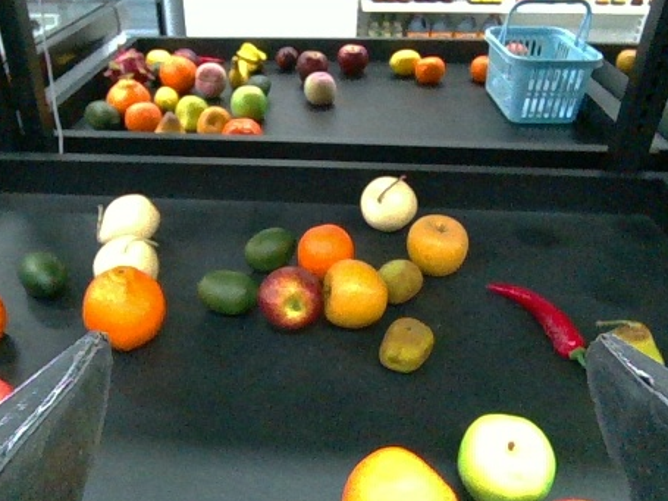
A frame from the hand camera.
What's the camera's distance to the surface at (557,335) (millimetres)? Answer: Approximately 748mm.
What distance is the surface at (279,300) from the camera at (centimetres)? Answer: Approximately 72.6cm.
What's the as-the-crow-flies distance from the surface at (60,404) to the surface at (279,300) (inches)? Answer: Approximately 25.4in.
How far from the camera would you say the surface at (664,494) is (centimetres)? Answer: Approximately 8.8cm.
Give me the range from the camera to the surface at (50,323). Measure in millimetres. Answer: Approximately 747mm.
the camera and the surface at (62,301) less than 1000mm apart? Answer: Yes.
